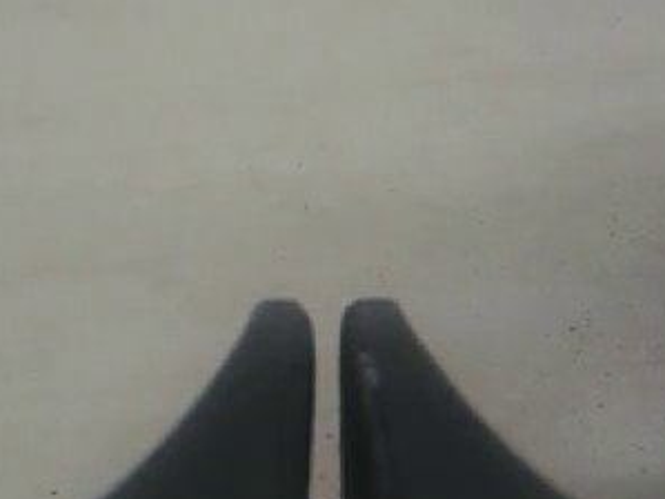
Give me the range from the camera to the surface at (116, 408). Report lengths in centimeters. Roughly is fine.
35 centimeters
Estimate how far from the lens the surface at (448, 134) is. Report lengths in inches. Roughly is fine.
18 inches
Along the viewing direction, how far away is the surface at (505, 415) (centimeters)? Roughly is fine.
35 centimeters
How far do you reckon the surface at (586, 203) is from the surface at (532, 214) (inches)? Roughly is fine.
1 inch
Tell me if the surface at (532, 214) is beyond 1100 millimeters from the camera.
No
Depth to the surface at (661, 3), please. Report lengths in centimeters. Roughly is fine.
56 centimeters
